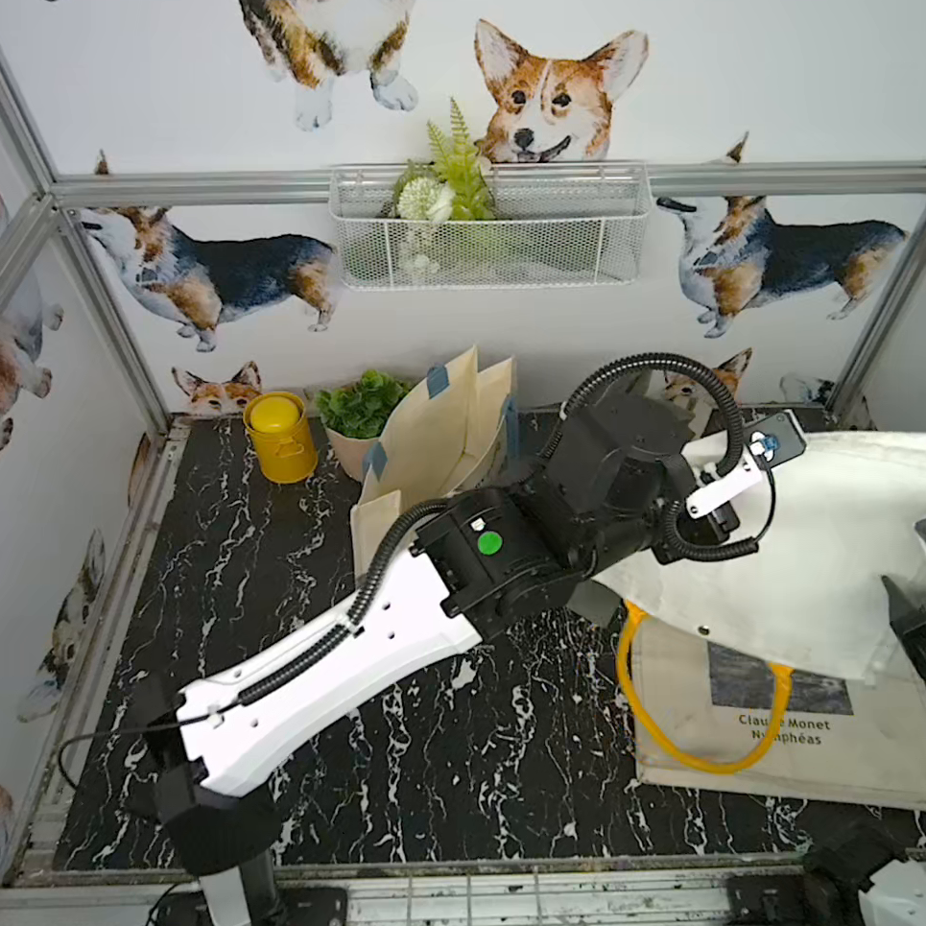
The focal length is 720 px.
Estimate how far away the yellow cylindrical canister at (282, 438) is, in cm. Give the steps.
True size: about 15.0 cm
Edge pixels: (271, 393), (292, 484)
Size in the image = sqrt((292 - 271)^2 + (484 - 393)^2) = 93 px
Depth = focal length * true size / size in the image = 720 * 15.0 / 93 = 116.1 cm
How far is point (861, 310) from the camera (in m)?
1.136
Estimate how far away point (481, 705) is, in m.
0.913
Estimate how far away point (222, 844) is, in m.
0.443
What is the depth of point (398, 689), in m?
0.925
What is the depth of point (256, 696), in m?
0.419
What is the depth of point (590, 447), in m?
0.406
